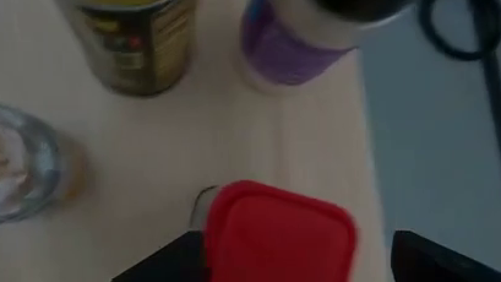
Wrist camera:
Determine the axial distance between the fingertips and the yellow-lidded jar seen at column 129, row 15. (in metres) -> Counting only the direction the gripper points, the yellow-lidded jar seen at column 129, row 15 is ahead of the jaw tips by 0.011 m.
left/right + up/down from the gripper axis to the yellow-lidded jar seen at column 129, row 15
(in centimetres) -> In the gripper frame, pointing the fingers straight at the yellow-lidded jar seen at column 129, row 15 calls for a shift of 4.4 cm left and 5.9 cm up.
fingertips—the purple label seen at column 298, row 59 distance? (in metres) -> The gap between the jaw tips and the purple label seen at column 298, row 59 is about 0.073 m.
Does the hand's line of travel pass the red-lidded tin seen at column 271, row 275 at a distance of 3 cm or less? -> yep
